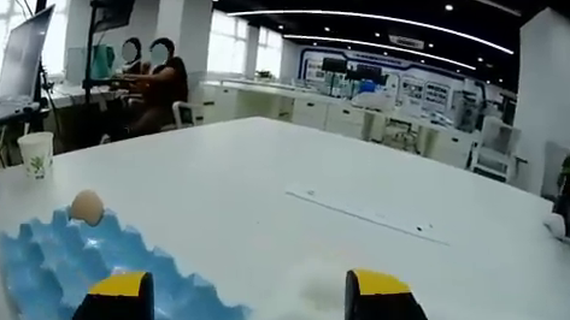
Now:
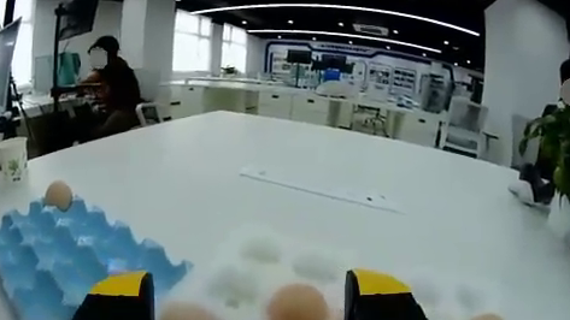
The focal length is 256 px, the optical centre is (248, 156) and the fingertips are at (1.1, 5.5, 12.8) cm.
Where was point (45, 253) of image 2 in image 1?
[71, 281]
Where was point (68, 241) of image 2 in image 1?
[99, 268]
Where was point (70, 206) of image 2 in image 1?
[100, 220]
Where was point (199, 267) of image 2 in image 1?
[243, 306]
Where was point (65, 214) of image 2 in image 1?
[95, 231]
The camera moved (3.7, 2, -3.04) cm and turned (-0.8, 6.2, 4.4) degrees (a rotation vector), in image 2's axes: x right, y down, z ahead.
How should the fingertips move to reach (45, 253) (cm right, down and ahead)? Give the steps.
Same point in image 1: (71, 281)
Lens distortion: too large to triangulate
Depth: about 17.1 cm
Right of the camera: about -19.2 cm
Down from the camera: about 9.1 cm
Offset = (right, down, depth) - fingertips = (-19.2, 9.1, 17.1) - (1.1, 5.5, 12.8) = (-20.3, 3.6, 4.3) cm
Would closing now pinch that exact spot? no
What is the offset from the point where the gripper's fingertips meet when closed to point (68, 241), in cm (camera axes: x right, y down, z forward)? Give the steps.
Same point in image 1: (99, 268)
Lens distortion: too large to triangulate
Depth: about 19.7 cm
Right of the camera: about -17.9 cm
Down from the camera: about 8.4 cm
Offset = (right, down, depth) - fingertips = (-17.9, 8.4, 19.7) - (1.1, 5.5, 12.8) = (-19.0, 2.9, 6.9) cm
Would closing now pinch that exact spot? no
